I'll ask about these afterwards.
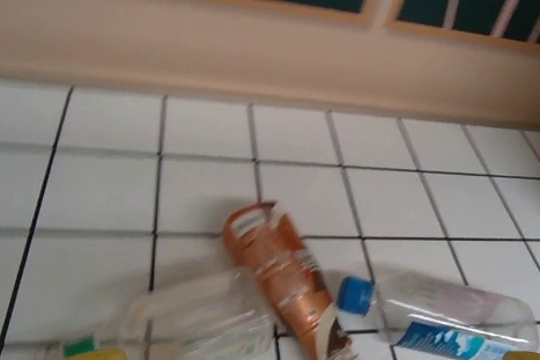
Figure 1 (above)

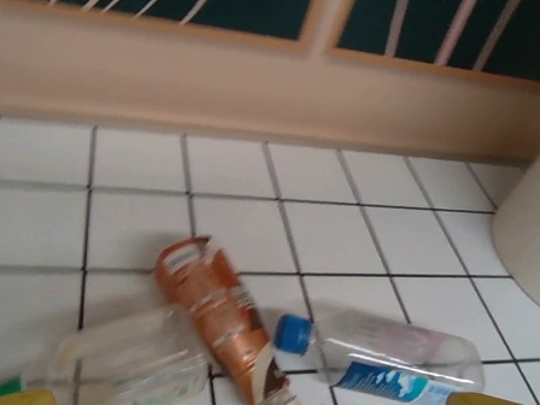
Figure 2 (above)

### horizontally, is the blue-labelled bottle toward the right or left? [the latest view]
right

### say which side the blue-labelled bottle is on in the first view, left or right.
right

